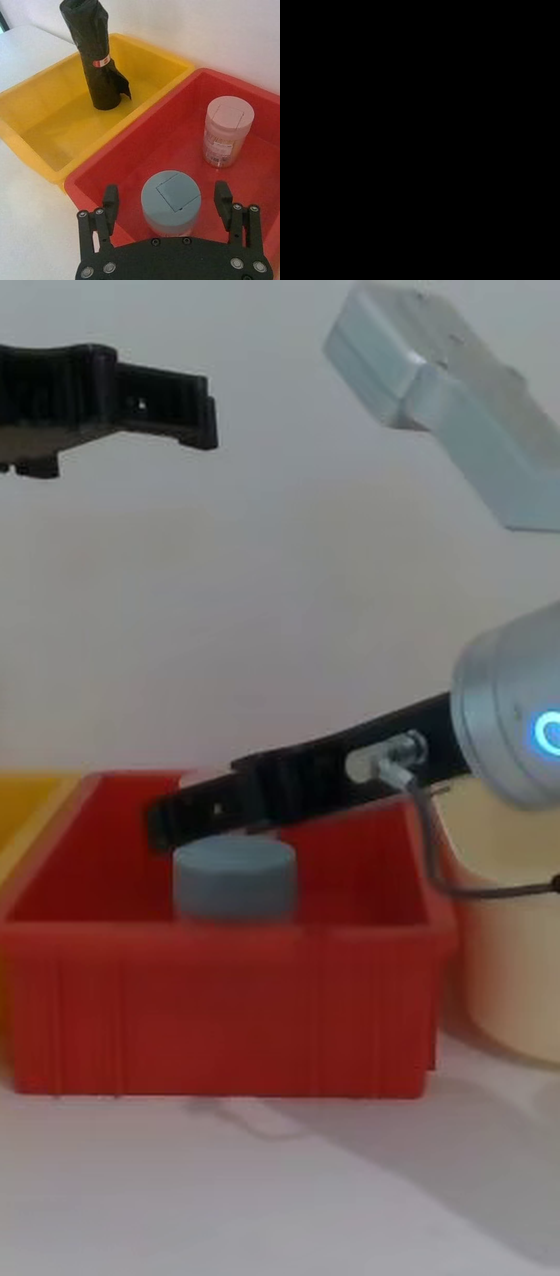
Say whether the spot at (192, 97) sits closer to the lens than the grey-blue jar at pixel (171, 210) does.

Nope.

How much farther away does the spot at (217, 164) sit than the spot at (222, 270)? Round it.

~0.19 meters.

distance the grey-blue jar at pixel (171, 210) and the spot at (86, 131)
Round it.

~0.22 meters.

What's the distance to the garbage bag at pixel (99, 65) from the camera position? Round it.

~0.31 meters.

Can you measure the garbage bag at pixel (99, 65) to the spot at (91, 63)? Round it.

~0.01 meters.

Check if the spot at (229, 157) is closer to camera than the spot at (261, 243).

Nope.

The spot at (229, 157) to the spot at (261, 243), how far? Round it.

~0.15 meters.

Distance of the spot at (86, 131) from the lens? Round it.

~0.35 meters.

